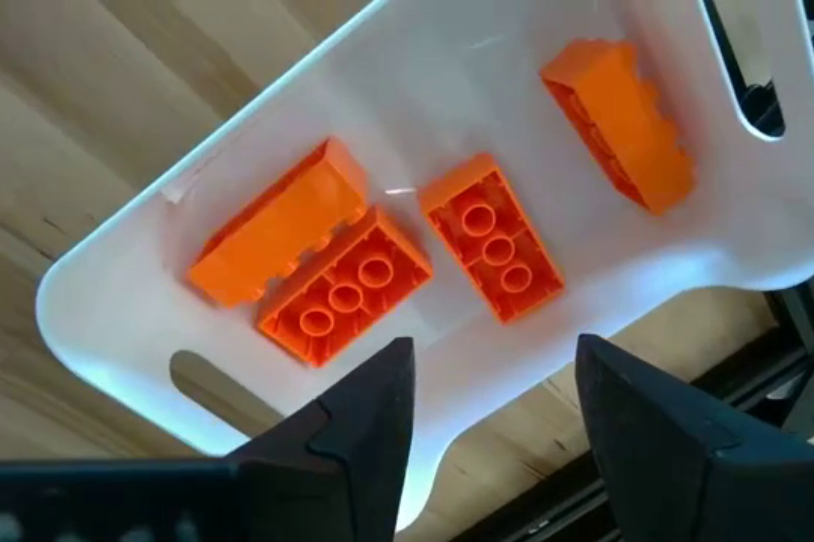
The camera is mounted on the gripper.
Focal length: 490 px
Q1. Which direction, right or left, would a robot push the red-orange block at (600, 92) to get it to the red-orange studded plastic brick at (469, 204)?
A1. Left.

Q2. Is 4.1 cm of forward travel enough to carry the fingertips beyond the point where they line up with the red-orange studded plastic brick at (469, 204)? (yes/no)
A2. No.

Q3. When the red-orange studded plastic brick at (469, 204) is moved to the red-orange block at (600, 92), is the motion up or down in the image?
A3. Up.

